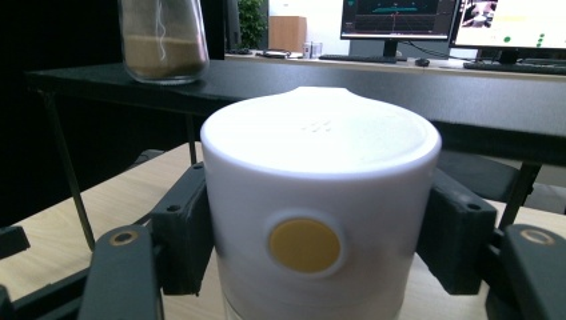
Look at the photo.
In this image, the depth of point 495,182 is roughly 41.0 inches.
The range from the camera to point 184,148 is 28.1 inches.
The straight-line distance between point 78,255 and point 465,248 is 17.5 inches.
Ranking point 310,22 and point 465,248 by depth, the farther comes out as point 310,22.
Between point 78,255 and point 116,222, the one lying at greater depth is point 116,222.
